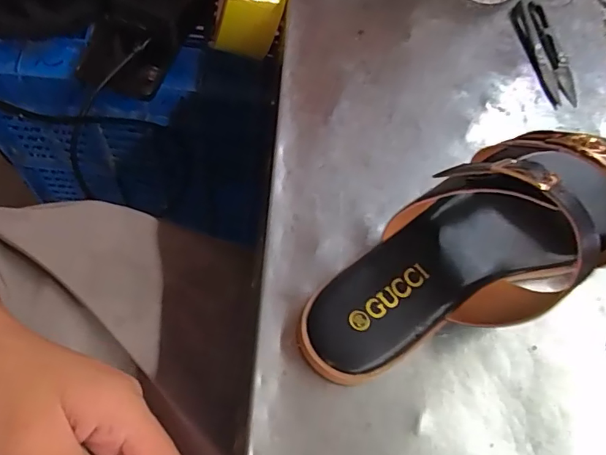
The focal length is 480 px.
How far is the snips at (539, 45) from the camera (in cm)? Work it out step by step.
Opposite edges: (521, 0), (574, 107)
Real span ≈ 9.1 cm
Span in pixels = √((574 - 521)² + (107 - 0)²) = 119 px
Depth = focal length × real span / span in pixels = 480 × 9.1 / 119 = 36.7 cm
